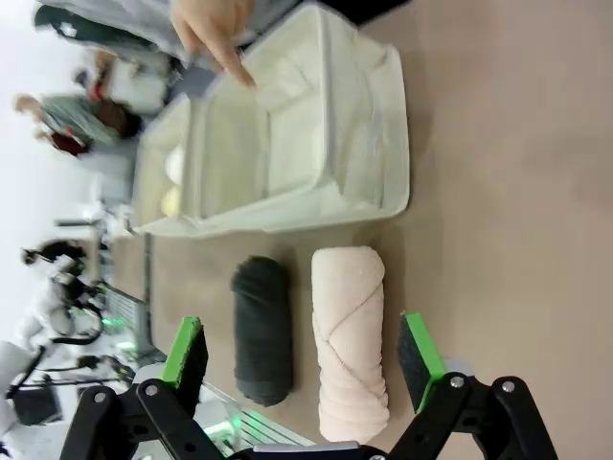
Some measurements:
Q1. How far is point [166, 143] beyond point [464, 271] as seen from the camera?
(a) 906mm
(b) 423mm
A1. (b)

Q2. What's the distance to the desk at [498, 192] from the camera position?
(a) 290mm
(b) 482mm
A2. (a)

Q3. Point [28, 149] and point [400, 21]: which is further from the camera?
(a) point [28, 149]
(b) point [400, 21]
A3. (a)

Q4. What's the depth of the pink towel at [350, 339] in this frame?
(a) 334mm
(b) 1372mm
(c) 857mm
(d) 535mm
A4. (a)

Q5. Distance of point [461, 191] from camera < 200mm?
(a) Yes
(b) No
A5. (b)

